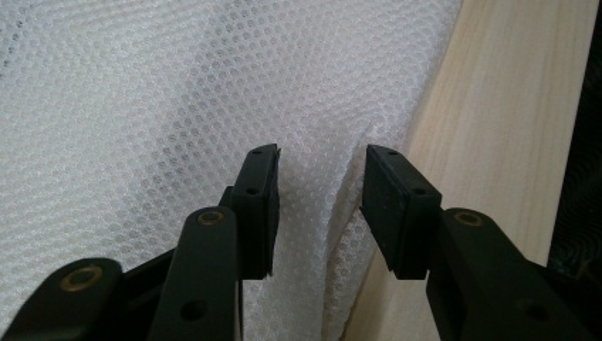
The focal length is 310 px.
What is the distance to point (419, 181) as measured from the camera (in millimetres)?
76

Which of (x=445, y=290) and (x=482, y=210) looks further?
(x=482, y=210)

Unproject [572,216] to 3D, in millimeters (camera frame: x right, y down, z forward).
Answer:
(119, 20, 134)

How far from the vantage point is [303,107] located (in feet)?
0.39

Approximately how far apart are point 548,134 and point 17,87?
206mm

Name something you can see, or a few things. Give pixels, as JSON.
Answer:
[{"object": "mesh", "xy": [351, 186]}]

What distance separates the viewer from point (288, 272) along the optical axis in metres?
0.10

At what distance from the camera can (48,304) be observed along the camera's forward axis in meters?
0.05

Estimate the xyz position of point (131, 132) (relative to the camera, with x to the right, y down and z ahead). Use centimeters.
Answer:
(-6.5, -1.4, 11.7)

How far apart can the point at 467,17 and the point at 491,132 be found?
0.160 feet

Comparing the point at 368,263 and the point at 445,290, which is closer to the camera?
the point at 445,290

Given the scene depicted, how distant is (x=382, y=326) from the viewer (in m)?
0.11

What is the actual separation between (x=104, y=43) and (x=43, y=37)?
0.02m

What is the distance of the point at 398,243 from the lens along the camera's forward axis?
2.99 inches

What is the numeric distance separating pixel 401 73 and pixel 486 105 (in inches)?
1.42

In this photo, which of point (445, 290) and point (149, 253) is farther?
point (149, 253)

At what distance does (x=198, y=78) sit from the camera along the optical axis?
0.394 feet

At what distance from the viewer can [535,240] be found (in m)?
0.11
